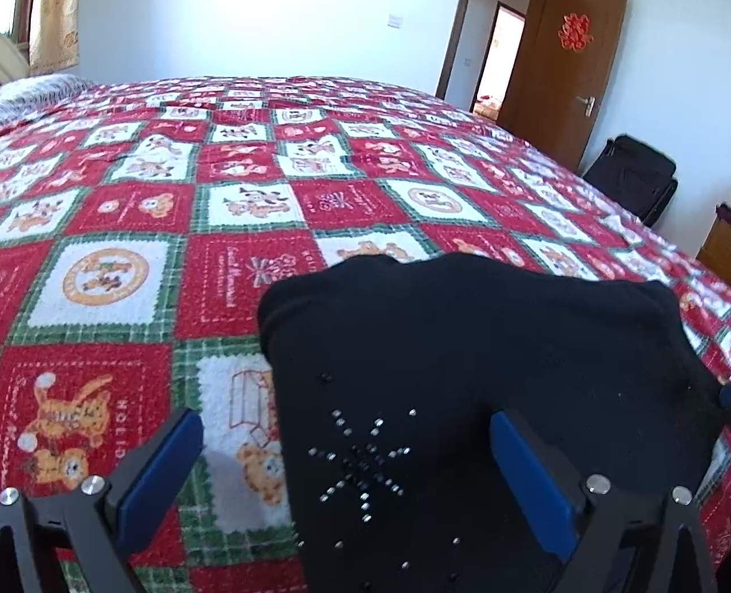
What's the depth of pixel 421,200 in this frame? 30.6 cm.
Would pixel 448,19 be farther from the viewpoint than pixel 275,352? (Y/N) Y.
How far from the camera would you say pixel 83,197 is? 20.8 cm.
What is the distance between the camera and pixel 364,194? 30.1 cm.
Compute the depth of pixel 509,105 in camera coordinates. 249.8 cm.
